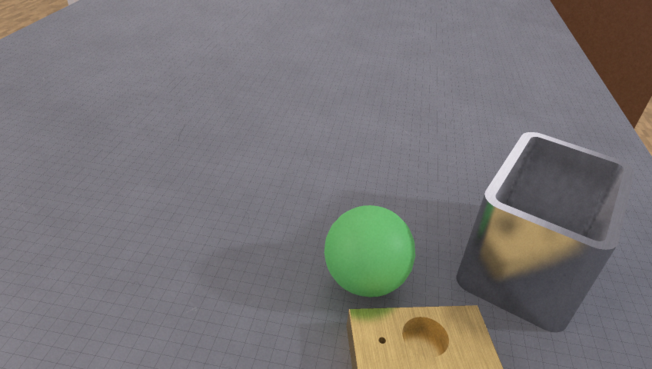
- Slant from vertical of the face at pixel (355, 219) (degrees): 67°
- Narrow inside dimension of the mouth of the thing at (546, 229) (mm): 61mm
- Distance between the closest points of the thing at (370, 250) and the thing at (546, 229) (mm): 35mm
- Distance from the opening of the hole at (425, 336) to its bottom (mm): 10mm
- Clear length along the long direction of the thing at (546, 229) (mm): 91mm
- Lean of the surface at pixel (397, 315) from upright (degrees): 90°
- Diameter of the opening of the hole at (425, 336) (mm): 26mm
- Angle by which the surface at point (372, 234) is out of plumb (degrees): 65°
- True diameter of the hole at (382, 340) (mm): 4mm
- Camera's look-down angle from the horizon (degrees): 38°
